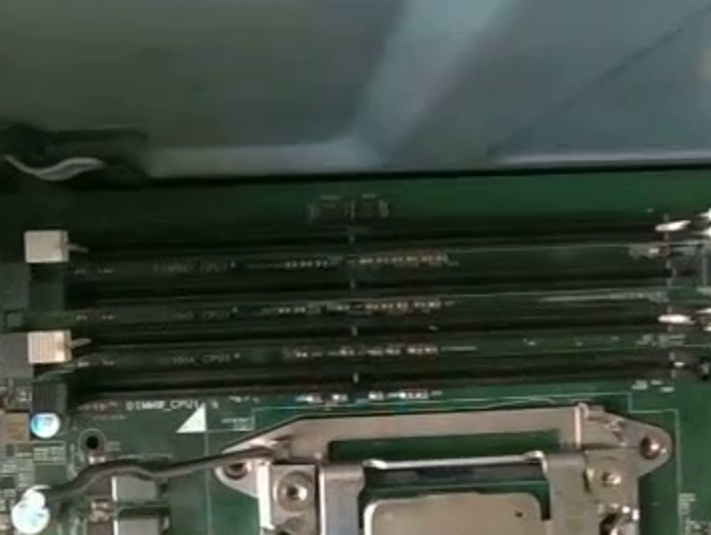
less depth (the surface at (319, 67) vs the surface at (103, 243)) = surface at (319, 67)
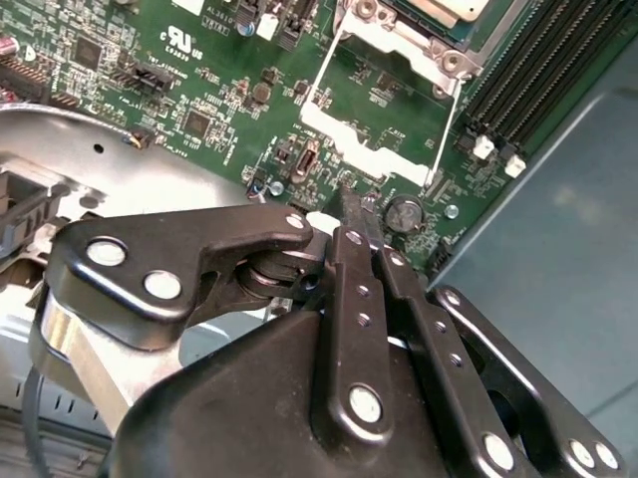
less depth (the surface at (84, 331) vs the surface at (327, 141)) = surface at (84, 331)
